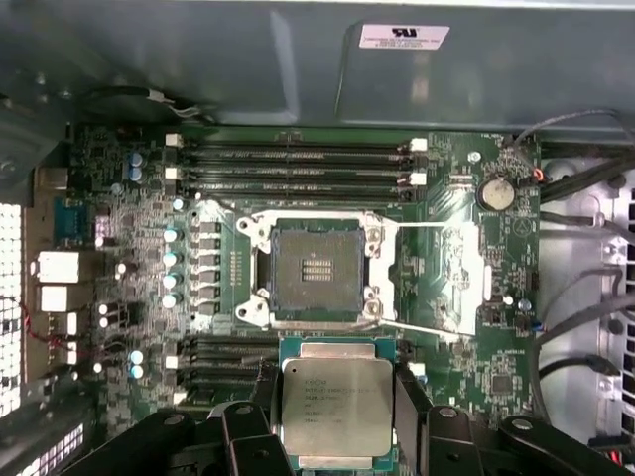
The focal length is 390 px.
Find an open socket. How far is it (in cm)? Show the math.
Position in the image: (317, 269)
Edge pixels: (251, 269), (388, 271)
Apparent span = sqrt((388 - 251)^2 + (271 - 269)^2) = 137 px
True span ≈ 8.6 cm
Distance from the camera = focal length * true span / apparent span = 390 * 8.6 / 137 = 24.5 cm
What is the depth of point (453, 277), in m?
0.255
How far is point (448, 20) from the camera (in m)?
0.130
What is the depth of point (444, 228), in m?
0.254
